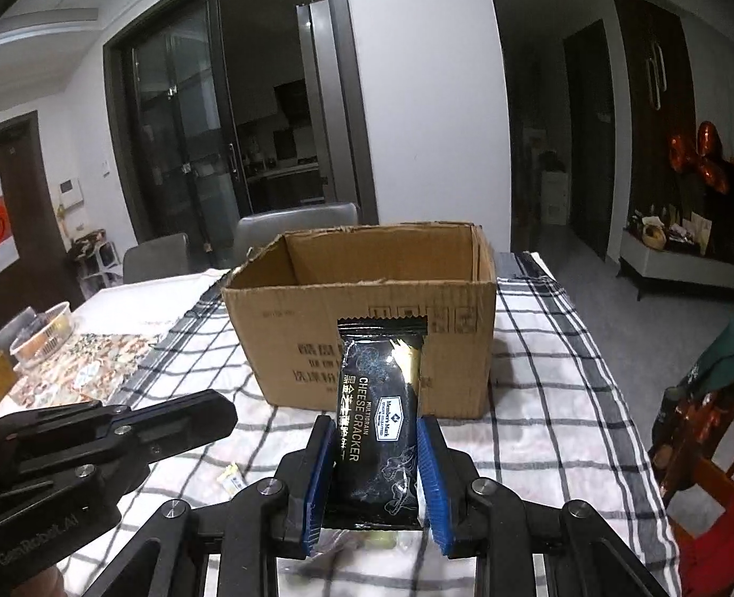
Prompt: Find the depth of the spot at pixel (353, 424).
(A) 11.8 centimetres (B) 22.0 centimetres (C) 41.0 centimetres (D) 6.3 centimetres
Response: A

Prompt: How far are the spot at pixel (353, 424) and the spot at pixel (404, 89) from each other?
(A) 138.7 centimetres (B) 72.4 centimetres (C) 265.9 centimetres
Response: A

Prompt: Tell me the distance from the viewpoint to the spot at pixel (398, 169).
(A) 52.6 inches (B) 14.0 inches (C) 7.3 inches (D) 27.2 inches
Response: A

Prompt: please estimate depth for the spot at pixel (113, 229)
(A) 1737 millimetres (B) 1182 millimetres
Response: A

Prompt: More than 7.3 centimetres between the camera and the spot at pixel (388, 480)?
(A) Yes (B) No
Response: A

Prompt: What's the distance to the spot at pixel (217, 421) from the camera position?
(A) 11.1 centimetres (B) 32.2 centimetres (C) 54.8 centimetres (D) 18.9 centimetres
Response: A

